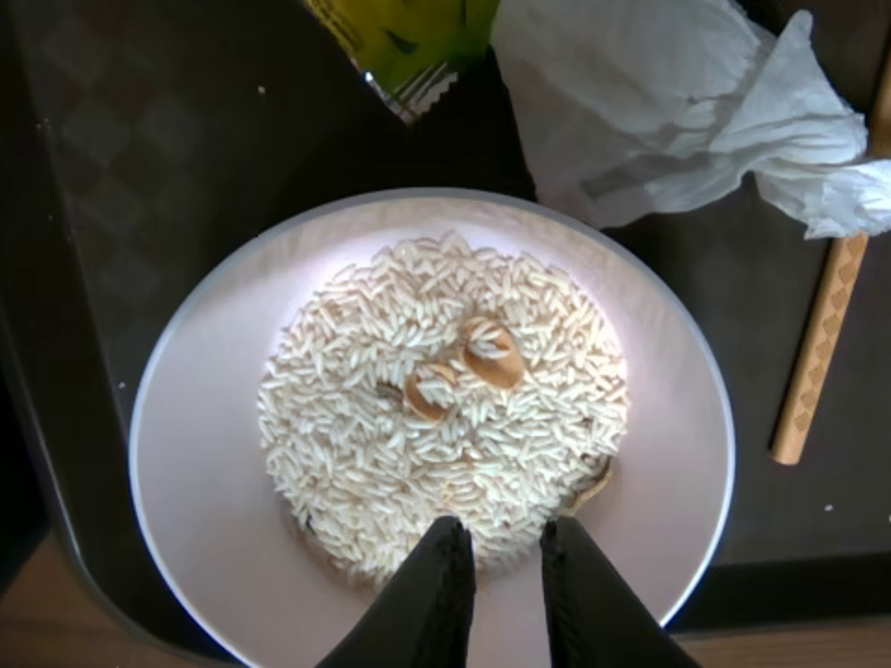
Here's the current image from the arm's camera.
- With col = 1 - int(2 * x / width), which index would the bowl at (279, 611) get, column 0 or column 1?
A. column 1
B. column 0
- A. column 1
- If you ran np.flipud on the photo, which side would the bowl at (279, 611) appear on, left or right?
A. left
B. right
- A. left
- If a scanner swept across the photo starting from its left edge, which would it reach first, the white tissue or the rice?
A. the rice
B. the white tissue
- A. the rice
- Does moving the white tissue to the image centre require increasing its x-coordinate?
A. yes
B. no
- B. no
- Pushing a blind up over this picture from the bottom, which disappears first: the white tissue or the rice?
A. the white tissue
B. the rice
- B. the rice
